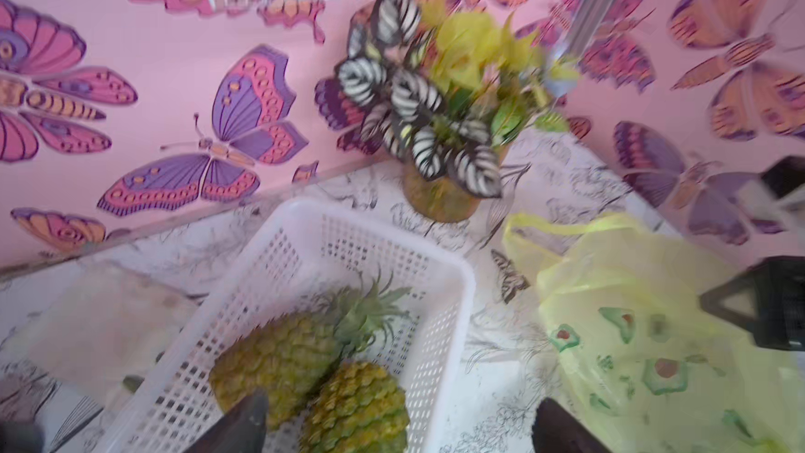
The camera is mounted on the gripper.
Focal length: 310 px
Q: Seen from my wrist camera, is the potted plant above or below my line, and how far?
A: Up by 6.5 cm.
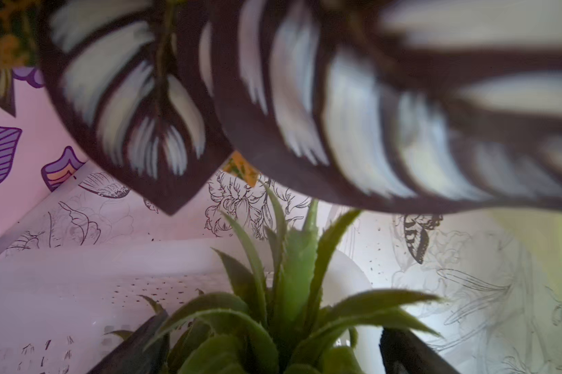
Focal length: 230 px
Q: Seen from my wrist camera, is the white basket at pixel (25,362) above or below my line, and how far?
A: Down by 12.9 cm.
